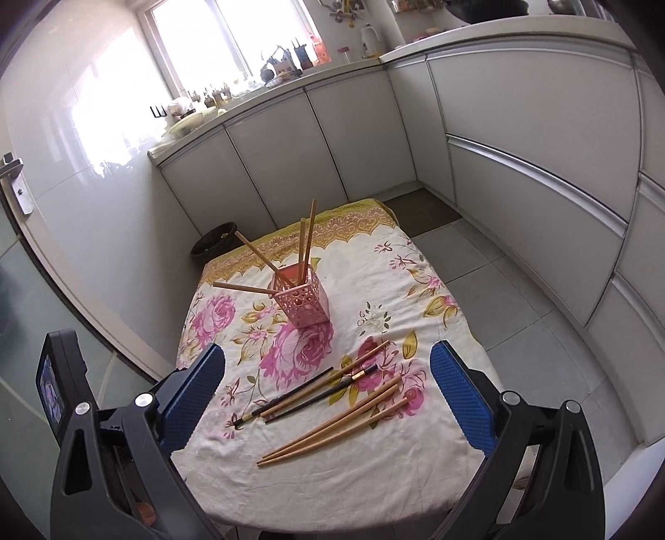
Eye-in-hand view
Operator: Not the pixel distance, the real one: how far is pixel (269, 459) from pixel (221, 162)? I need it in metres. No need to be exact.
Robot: 1.19 m
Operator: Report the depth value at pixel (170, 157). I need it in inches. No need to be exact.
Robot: 39 in
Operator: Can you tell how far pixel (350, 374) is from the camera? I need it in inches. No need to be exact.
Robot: 15 in
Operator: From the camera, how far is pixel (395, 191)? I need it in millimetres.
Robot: 1320 mm
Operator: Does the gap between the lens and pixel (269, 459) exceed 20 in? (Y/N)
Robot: N
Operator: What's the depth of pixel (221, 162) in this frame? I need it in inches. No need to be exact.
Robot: 42 in
